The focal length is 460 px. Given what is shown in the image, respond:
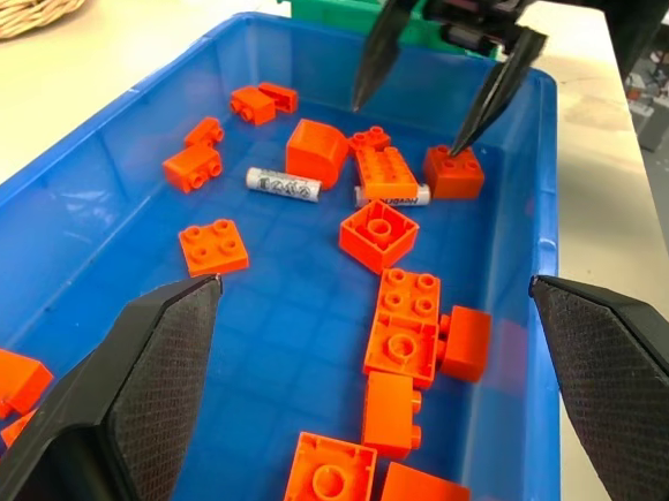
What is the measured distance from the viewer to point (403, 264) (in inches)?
9.83

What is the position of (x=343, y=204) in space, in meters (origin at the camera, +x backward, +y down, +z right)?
(-0.280, -0.028, 0.005)

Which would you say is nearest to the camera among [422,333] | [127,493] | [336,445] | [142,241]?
[127,493]

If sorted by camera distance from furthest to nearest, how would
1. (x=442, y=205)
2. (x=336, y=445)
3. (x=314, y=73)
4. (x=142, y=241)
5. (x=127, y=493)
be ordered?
(x=314, y=73) > (x=442, y=205) > (x=142, y=241) > (x=336, y=445) > (x=127, y=493)

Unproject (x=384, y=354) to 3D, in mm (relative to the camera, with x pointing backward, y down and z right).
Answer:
(-204, 47, 22)

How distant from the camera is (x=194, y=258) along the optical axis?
229 mm

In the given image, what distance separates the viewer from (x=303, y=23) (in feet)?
1.081

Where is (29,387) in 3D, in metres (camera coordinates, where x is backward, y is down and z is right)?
(-0.177, 0.054, -0.120)

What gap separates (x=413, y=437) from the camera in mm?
174

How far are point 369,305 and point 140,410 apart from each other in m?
0.173

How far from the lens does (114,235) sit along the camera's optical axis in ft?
0.816

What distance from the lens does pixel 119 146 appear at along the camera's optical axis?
239 millimetres

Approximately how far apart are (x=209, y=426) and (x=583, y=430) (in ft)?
0.492

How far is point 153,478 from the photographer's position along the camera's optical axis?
0.214 feet

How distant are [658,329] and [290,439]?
0.149 m

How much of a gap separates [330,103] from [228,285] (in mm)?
186

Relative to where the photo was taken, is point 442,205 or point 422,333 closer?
point 422,333

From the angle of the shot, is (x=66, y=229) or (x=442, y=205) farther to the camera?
(x=442, y=205)

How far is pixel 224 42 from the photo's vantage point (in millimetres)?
313

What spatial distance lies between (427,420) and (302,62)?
0.884 ft

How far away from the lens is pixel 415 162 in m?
0.314

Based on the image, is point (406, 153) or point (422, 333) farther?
point (406, 153)

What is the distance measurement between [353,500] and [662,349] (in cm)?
12.5
